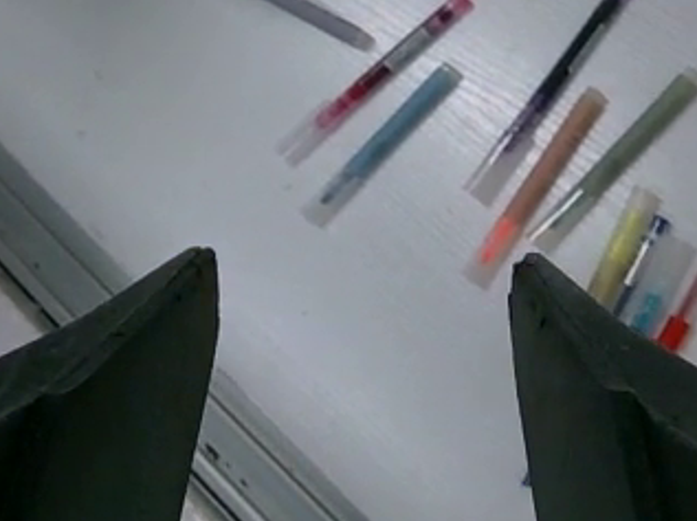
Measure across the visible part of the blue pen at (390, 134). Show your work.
Real size ≈ 11.8 cm
Edges: (312, 218), (454, 68)
Size in the image = √((454 − 312)² + (218 − 68)²) = 207 px
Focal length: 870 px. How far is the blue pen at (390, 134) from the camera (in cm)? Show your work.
Depth = focal length × real size / size in the image = 870 × 11.8 / 207 = 49.6 cm
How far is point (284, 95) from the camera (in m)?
0.517
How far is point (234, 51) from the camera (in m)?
0.534
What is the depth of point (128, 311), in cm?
11.3
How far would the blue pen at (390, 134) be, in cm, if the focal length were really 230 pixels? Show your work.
Depth = focal length × real size / size in the image = 230 × 11.8 / 207 = 13.1 cm
